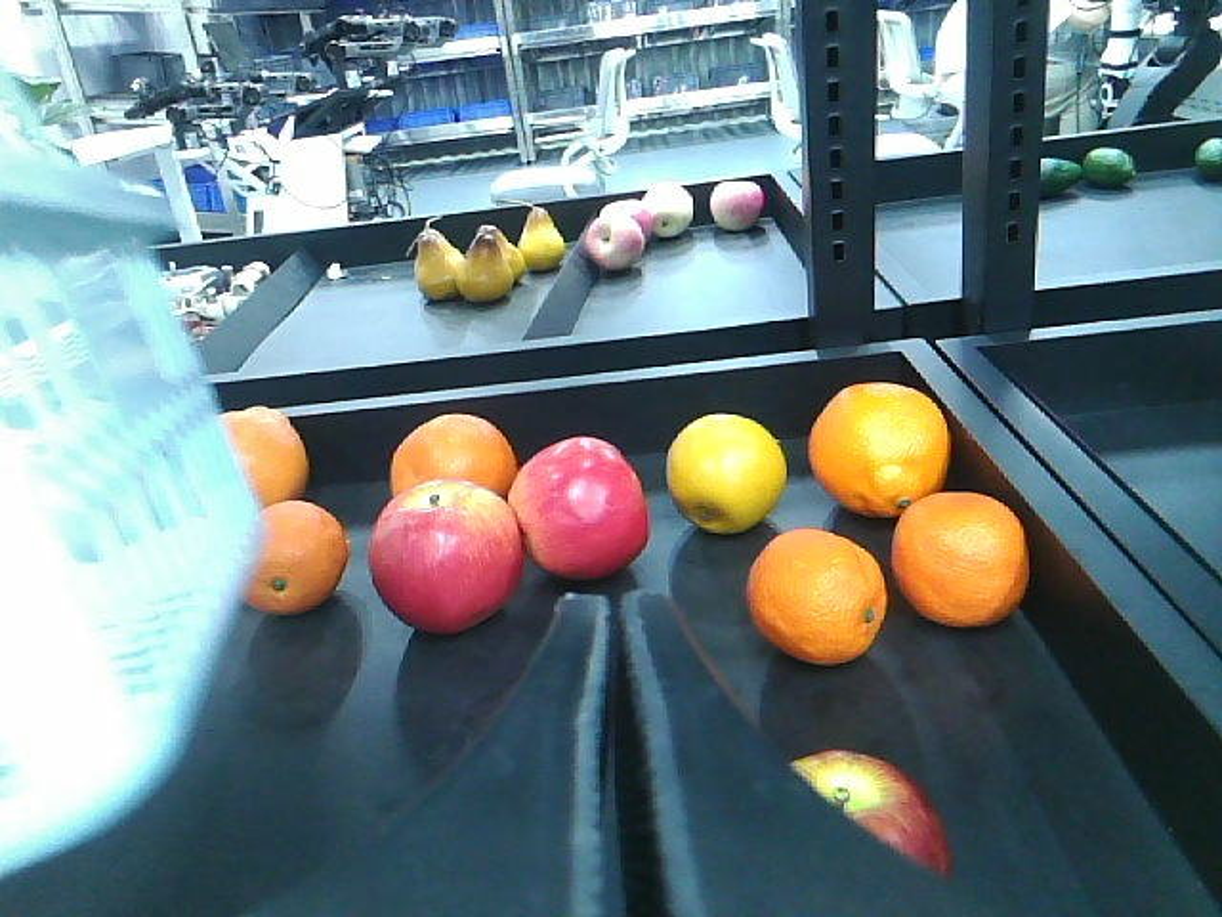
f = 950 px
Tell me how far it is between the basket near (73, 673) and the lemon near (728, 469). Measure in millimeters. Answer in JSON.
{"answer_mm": 439}
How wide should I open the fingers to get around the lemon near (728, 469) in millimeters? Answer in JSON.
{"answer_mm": 80}
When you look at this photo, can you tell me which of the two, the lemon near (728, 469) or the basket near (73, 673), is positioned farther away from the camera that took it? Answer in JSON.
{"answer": "lemon"}
